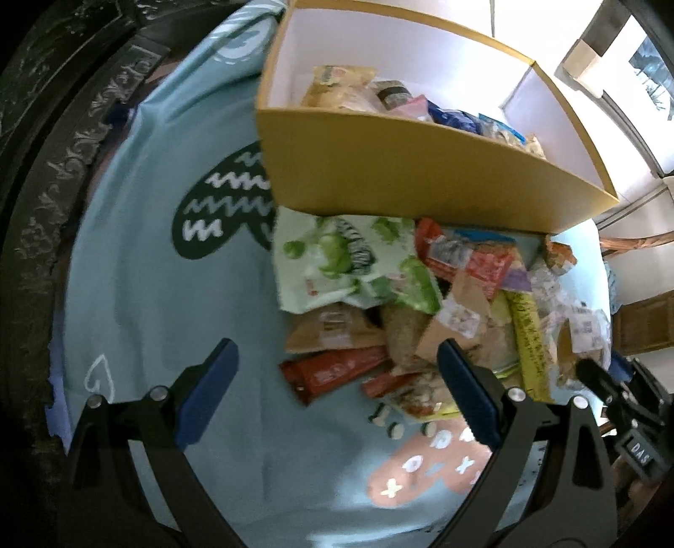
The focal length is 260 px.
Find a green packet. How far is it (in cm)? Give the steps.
Position in the image: (361, 261)
Opposite edges: (273, 259), (419, 260)
Span in the image = sqrt((419 - 273)^2 + (260 - 259)^2) = 146 px
True span ≈ 9.5 cm
Depth = focal length * true span / span in the image = 260 * 9.5 / 146 = 16.9 cm
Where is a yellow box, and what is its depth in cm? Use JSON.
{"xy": [328, 162], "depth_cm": 13.4}
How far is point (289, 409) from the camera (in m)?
0.171
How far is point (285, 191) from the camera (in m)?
0.162
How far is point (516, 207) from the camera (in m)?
0.171
